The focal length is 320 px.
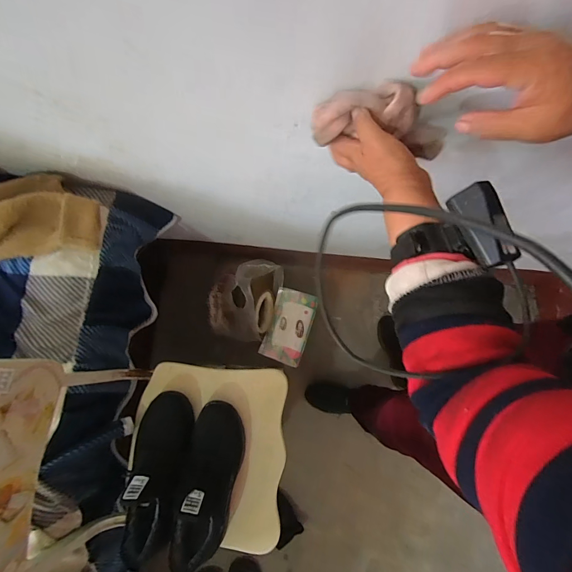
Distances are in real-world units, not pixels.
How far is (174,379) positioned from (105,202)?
1.228 ft

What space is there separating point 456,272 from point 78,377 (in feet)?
1.955

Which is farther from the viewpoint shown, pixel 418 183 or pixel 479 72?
pixel 418 183

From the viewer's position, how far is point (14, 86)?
393 mm

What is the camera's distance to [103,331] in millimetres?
615

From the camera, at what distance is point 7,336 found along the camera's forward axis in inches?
21.76

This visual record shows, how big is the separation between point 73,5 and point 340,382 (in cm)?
98.2

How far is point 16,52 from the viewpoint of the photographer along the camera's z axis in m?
0.352

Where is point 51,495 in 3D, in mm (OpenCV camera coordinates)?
(-380, 339, 523)

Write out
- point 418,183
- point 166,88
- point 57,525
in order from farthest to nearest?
point 57,525 > point 166,88 > point 418,183

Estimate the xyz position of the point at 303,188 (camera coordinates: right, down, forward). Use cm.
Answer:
(3.1, -17.8, 58.8)

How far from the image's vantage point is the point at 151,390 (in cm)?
64.9

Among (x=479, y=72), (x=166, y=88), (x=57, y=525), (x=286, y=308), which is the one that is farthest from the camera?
(x=286, y=308)

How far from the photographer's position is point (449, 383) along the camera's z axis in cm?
23.3

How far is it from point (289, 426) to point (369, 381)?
0.920 ft

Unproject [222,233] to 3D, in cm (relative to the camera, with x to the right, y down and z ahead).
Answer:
(-17.2, -14.2, 87.7)

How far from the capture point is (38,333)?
55.5 centimetres

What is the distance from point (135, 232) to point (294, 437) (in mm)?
709

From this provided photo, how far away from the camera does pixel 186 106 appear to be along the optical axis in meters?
0.420

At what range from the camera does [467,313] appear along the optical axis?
0.252 metres

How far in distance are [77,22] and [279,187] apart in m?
0.341

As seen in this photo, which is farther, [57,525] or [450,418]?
[57,525]

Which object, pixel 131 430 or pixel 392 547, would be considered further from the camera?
pixel 392 547
